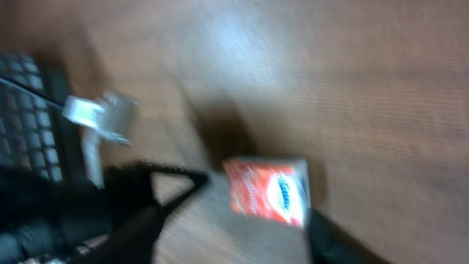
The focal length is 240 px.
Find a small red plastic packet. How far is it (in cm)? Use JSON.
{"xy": [269, 186], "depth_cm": 19.8}
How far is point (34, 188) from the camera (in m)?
0.178
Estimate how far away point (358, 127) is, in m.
0.176
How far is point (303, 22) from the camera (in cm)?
18.5
